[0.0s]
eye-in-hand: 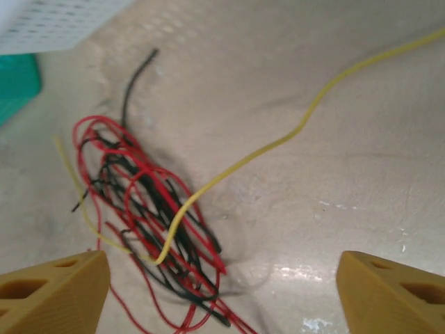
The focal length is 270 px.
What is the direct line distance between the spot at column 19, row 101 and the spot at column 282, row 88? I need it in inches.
12.4 inches
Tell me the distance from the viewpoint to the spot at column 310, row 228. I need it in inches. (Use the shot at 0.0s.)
7.1 inches
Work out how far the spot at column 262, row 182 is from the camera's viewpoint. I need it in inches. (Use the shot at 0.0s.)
7.6 inches
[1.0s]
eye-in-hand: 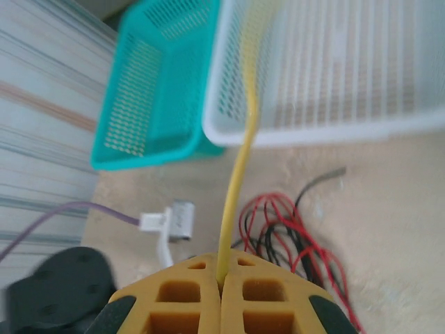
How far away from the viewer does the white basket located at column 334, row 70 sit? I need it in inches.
14.4 inches
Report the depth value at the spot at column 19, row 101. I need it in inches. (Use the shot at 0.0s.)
12.7 inches
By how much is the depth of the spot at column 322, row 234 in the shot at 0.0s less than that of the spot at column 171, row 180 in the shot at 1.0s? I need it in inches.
13.1 inches
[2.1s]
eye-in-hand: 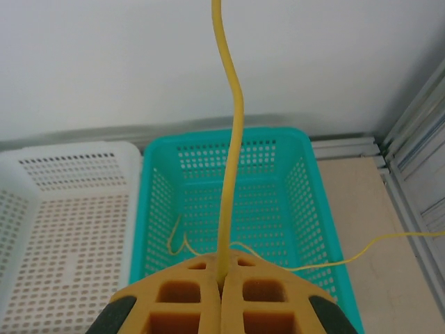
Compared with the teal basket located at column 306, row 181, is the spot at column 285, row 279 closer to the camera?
yes
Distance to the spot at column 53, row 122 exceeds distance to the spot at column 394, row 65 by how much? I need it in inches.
3.2 inches
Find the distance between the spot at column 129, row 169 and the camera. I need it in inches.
18.2 inches
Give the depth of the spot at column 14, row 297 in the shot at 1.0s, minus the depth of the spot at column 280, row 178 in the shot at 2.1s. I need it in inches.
-13.0 inches
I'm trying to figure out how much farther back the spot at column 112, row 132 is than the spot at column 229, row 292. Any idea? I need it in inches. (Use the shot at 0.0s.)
1.9 inches
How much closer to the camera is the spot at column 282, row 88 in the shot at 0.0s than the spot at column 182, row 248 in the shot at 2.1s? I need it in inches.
10.8 inches
